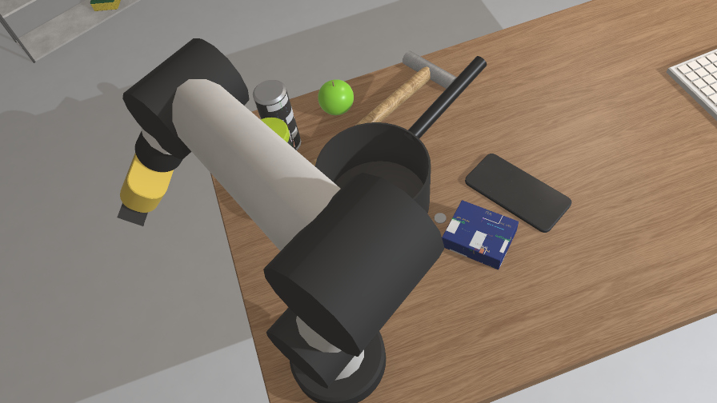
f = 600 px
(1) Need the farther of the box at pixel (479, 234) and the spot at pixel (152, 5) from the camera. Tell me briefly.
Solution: Farther: the spot at pixel (152, 5)
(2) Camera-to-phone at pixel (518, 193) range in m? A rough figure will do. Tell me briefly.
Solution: Approximately 0.9 meters.
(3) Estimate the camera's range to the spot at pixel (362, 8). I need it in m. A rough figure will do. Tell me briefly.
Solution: Somewhere near 2.1 meters.
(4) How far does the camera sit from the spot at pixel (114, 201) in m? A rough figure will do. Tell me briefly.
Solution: The camera is 1.8 meters from the spot at pixel (114, 201).
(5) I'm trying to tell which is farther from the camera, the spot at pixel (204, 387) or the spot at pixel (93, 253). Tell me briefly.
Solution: I'd go with the spot at pixel (93, 253).
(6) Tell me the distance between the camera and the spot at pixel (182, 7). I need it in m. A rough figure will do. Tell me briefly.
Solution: The depth is 2.3 meters.
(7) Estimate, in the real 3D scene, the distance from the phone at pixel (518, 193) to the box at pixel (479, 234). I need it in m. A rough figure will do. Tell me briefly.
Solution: 0.1 meters or so.
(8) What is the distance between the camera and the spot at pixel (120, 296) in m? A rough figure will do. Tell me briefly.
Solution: Around 1.6 meters.
